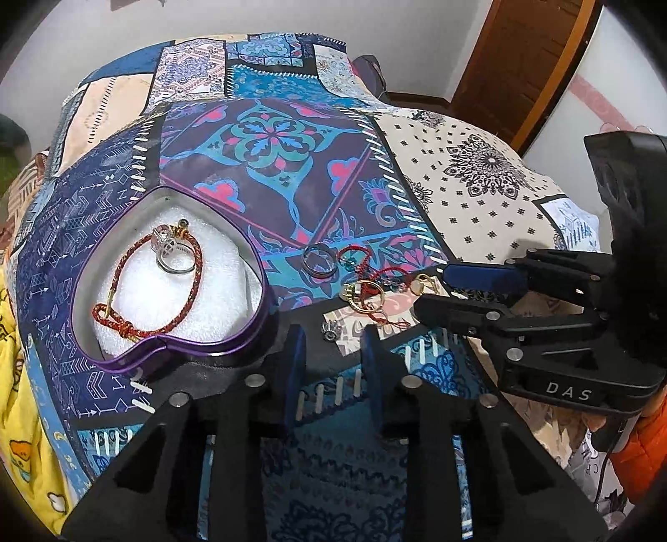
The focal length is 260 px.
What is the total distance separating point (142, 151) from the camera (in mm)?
150

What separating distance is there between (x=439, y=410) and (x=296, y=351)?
5.8 cm

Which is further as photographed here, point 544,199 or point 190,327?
point 544,199

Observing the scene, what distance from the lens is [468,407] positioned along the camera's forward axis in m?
0.065

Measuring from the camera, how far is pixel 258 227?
0.518 feet

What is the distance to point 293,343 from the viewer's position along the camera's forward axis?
10.0cm

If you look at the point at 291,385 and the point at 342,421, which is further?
the point at 342,421

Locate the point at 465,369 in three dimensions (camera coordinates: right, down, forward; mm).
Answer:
(79, 61, 132)

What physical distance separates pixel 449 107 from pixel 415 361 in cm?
234.1

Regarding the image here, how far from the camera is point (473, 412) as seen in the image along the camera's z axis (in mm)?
62

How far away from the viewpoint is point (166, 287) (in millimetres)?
101

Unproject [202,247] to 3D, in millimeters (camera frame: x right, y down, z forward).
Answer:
(-67, -11, 118)

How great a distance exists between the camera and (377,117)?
9.06 inches

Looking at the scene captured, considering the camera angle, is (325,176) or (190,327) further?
(325,176)

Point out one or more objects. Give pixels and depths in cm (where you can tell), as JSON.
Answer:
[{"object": "small silver stud", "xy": [332, 330], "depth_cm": 13.3}, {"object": "patchwork quilt", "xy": [479, 175], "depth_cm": 21.4}, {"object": "braided bracelet", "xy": [183, 313]}, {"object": "dark band ring", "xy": [318, 259]}]

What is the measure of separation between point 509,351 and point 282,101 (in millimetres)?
280

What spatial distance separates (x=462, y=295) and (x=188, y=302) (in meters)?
0.170

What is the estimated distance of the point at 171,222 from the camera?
0.119m
